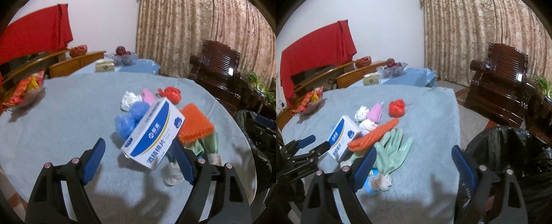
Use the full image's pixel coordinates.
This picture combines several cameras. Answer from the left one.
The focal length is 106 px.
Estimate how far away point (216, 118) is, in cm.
26.4
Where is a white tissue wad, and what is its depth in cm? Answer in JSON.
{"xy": [128, 101], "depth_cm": 27.7}
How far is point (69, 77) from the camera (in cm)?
54.2
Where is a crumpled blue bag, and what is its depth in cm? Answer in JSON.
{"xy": [131, 117], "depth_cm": 18.4}
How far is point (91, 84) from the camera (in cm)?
43.7
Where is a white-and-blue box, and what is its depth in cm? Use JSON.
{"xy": [151, 132], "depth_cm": 14.5}
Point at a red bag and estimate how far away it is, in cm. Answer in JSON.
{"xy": [171, 93], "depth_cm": 30.7}
